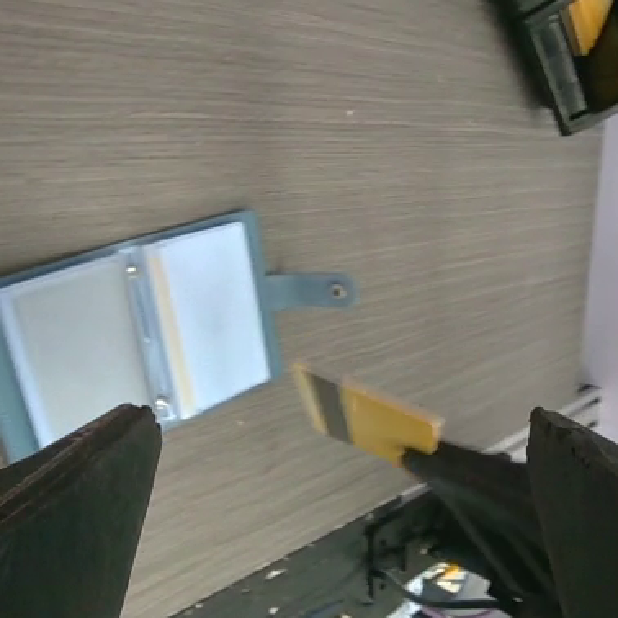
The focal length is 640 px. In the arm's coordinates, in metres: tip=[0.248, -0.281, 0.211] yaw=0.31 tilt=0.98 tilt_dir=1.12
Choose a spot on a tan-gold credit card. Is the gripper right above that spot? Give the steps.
Tan-gold credit card: pixel (347, 411)
Where the gripper would land: (34, 312)
Error right in the picture ≈ 0.063 m
Error up in the picture ≈ -0.030 m
Picture right, in the arm's axes = (cos(yaw), sin(yaw)) = (cos(0.31), sin(0.31)) = (0.952, 0.305)
Picture up, in the arm's axes = (-sin(yaw), cos(yaw)) = (-0.305, 0.952)
Move = error right × picture right + error up × picture up = 0.063 × (0.952, 0.305) + (-0.030) × (-0.305, 0.952) = (0.069, -0.009) m
New position = tip + move = (0.248, -0.281) + (0.069, -0.009) = (0.317, -0.290) m
Distance to move = √(0.069² + (-0.009)²) = 0.070 m
Lined up (within 0.02 m)? 0.070 ≥ 0.02, so no
